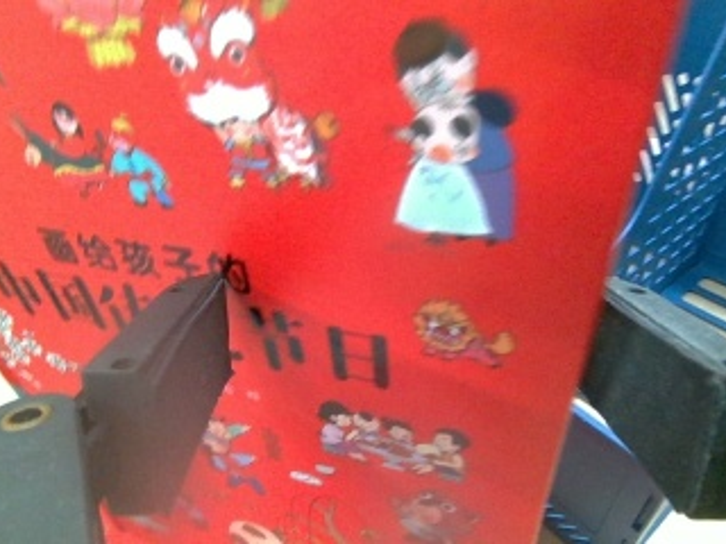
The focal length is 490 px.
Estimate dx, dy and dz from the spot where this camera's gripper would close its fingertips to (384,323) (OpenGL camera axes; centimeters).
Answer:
(-0.2, -0.5, 0.0)

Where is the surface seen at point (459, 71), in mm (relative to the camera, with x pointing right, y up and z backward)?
(16, 33, -81)

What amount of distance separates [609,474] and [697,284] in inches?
9.73

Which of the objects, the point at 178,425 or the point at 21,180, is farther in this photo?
the point at 21,180

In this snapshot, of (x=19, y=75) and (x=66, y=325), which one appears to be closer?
(x=19, y=75)

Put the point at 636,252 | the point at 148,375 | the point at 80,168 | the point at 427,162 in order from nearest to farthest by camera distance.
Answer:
the point at 148,375, the point at 427,162, the point at 80,168, the point at 636,252

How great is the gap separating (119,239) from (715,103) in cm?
29.0

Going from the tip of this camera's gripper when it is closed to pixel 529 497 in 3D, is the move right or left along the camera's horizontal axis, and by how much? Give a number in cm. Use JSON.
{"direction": "right", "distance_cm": 3.5}

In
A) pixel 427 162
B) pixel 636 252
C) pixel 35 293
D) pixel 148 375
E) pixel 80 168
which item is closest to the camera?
pixel 148 375

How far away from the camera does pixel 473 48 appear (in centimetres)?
7.9

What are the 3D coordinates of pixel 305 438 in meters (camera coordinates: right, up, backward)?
(-0.017, -0.049, -0.144)

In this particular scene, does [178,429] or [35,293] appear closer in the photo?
[178,429]

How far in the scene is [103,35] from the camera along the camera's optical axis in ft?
0.323

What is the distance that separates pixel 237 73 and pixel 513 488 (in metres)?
0.116

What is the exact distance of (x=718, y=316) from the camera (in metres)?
0.349

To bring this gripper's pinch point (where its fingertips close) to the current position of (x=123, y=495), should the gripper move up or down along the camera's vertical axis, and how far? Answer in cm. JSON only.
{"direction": "down", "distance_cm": 2.5}

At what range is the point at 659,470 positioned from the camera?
76 millimetres

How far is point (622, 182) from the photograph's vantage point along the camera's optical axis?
0.081 meters

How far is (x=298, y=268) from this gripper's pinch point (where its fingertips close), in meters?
0.023

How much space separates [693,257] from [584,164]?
36.2 cm

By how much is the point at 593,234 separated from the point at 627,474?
0.466ft

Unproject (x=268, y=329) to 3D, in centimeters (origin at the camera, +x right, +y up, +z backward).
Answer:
(-2.4, -1.5, -12.6)

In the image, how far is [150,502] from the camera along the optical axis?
2.74 inches

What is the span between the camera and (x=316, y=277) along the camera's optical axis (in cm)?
11.2

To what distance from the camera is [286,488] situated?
161mm

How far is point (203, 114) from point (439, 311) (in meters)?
0.064

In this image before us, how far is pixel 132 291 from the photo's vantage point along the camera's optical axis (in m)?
0.135
